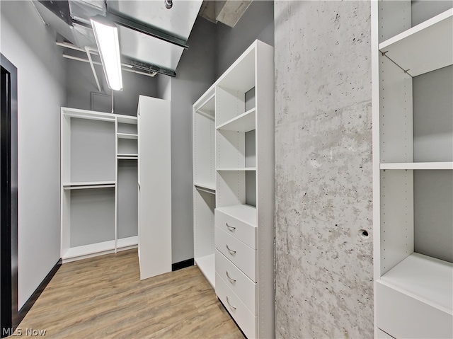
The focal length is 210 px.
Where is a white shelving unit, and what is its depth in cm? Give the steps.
Location: (204, 184)
Edge pixels: (205, 93), (212, 286)
Size in pixels = √((212 - 205)² + (286 - 93)²) = 193 px
Real size ≈ 228.0 cm
Distance = focal length · real size / size in pixels = 210 · 228.0 / 193 = 248.1 cm
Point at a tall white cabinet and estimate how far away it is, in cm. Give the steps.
Location: (154, 186)
Edge pixels: (153, 98), (154, 275)
Size in pixels = √((154 - 153)² + (275 - 98)²) = 177 px
Real size ≈ 194.3 cm
Distance = focal length · real size / size in pixels = 210 · 194.3 / 177 = 230.5 cm
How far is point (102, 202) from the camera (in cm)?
294.8
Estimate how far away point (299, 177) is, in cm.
137.7
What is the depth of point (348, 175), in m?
1.150
